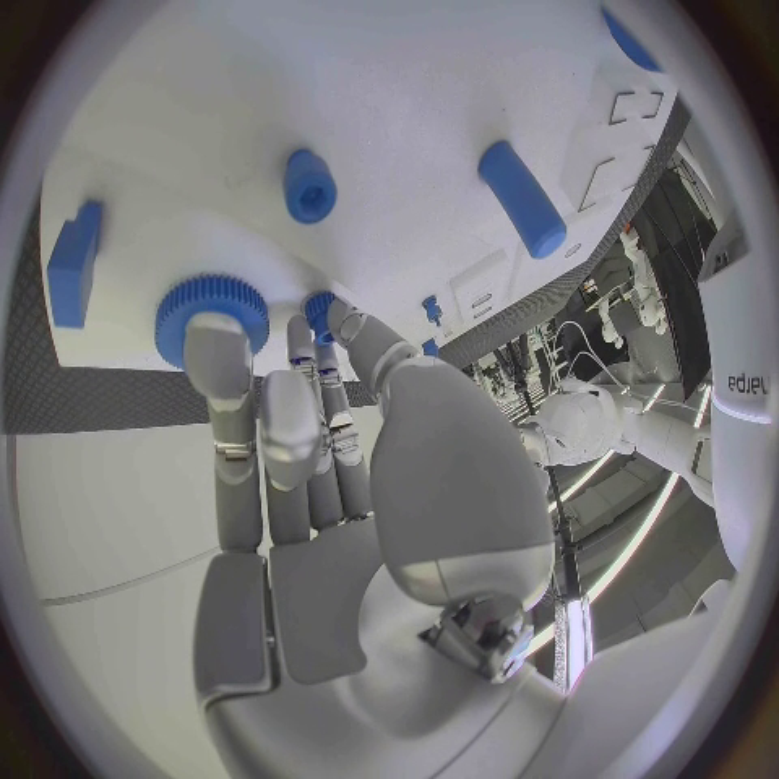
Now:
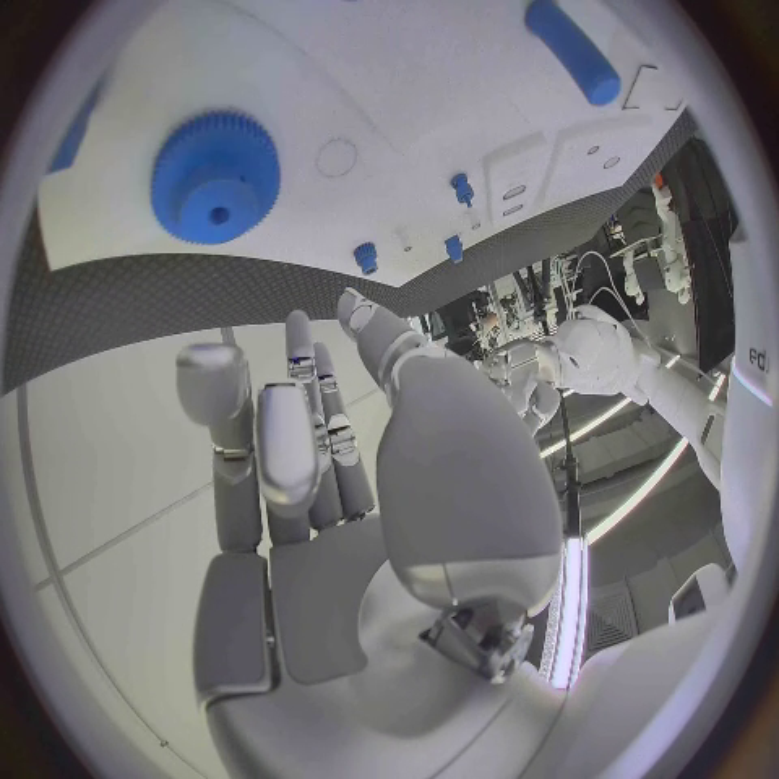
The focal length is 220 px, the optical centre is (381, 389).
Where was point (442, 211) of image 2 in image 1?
[416, 326]
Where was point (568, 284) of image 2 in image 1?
[549, 345]
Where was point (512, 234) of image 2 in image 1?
[485, 326]
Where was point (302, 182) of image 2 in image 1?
[288, 323]
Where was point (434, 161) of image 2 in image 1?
[404, 293]
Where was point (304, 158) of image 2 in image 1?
[289, 306]
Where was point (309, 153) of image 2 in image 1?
[293, 303]
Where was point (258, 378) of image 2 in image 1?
hidden
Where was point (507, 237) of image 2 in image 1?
[481, 329]
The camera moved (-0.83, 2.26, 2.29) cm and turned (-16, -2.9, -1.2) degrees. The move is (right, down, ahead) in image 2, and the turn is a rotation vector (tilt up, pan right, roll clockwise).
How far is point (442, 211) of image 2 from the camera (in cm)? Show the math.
Same point in image 1: (416, 326)
Lens distortion: too large to triangulate
Depth ~ 17.8 cm
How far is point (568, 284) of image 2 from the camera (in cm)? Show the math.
Same point in image 1: (549, 345)
Lens distortion: too large to triangulate
Depth ~ 313.2 cm
